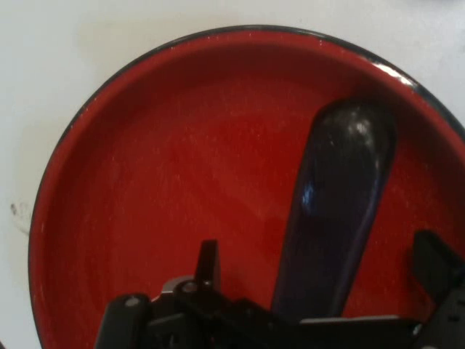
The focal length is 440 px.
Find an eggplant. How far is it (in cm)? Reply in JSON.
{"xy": [342, 196], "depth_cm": 19.2}
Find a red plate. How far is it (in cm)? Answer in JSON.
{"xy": [144, 182], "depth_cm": 25.6}
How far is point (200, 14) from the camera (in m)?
0.250
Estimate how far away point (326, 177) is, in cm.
19.3
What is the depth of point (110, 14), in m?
0.269
